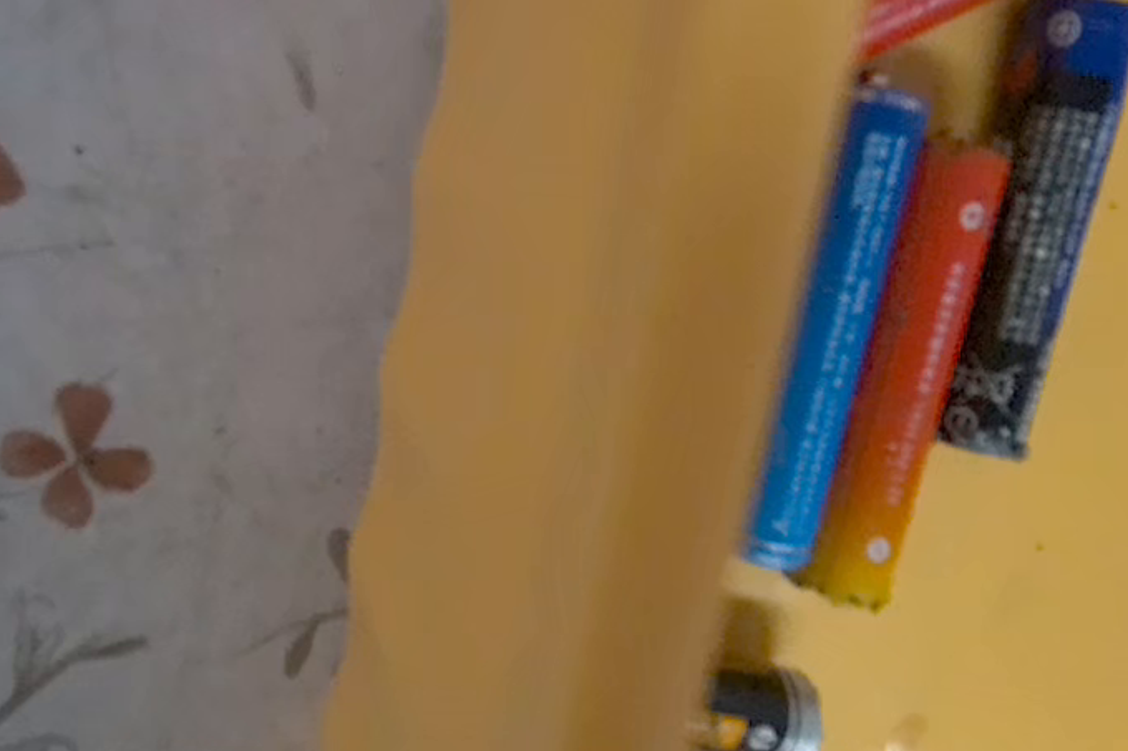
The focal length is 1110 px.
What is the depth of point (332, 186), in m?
0.100
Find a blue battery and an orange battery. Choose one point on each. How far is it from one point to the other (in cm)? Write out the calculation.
Blue battery: pixel (891, 123), depth: about 10.5 cm
Orange battery: pixel (957, 199), depth: about 10.8 cm
Difference across the image: about 1.0 cm
Depth difference = 10.8 - 10.5 = 0.3 cm
Straight-line distance = sqrt(difference across the image^2 + depth difference^2) = sqrt(1.0^2 + 0.3^2) = 1.0 cm
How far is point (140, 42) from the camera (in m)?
0.094
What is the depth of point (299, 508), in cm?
10.6
